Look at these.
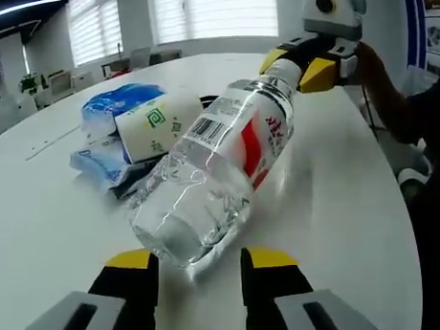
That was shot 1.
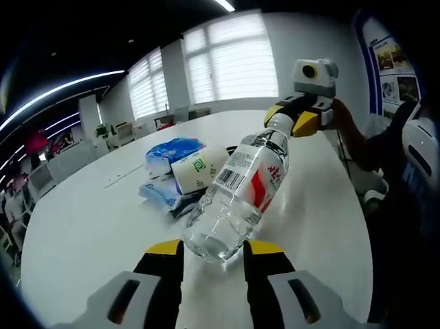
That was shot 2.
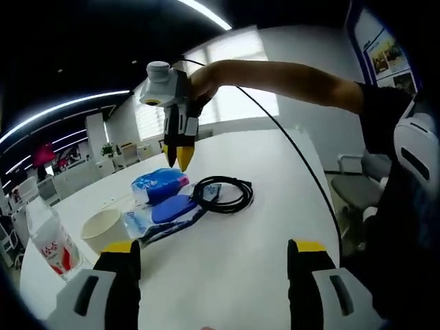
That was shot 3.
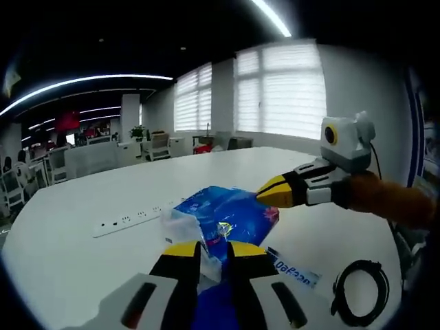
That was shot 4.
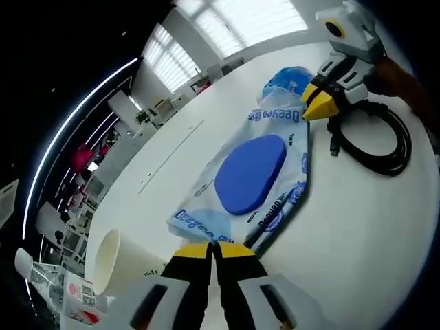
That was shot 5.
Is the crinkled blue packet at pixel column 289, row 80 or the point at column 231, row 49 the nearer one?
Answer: the crinkled blue packet at pixel column 289, row 80
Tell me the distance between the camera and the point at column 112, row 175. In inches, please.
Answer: about 37 in
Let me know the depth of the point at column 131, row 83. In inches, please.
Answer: about 180 in
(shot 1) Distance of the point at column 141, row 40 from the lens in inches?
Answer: about 96 in
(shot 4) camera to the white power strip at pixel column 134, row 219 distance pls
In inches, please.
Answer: about 11 in
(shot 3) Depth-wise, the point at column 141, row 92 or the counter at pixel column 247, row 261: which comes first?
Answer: the counter at pixel column 247, row 261
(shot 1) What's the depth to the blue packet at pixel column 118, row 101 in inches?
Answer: about 11 in
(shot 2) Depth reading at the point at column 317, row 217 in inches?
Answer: about 7 in
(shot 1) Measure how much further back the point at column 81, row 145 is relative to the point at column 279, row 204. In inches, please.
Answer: about 5 in
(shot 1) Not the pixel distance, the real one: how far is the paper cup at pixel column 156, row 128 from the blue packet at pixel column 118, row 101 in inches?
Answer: about 6 in
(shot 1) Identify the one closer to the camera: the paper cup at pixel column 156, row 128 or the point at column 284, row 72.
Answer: the point at column 284, row 72
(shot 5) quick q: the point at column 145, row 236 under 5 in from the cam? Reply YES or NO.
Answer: NO
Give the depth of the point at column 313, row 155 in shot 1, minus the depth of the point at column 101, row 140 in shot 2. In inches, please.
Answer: -83 in
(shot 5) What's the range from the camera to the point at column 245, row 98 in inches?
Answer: about 15 in
